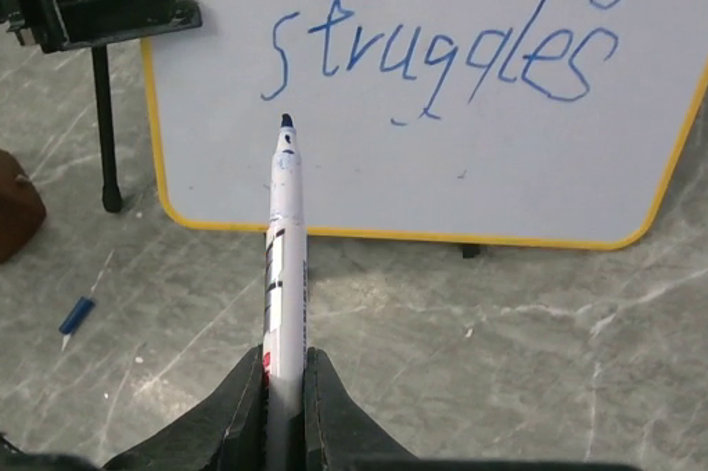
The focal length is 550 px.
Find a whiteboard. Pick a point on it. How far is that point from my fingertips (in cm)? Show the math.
Where the fingertips would meet: at (287, 361), depth: about 14.9 cm
Whiteboard: at (482, 103), depth: about 33.9 cm
Ahead = object depth - fingertip depth = 33.9 - 14.9 = 19.0 cm
Right of the fingertips: about 11.5 cm
Down from the fingertips: about -13.8 cm
Straight-line distance = sqrt(ahead^2 + right^2 + down^2) = sqrt(19.0^2 + 11.5^2 + (-13.8)^2) = 26.1 cm
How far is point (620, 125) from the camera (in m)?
0.337
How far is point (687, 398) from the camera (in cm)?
36.1
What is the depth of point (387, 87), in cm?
33.8
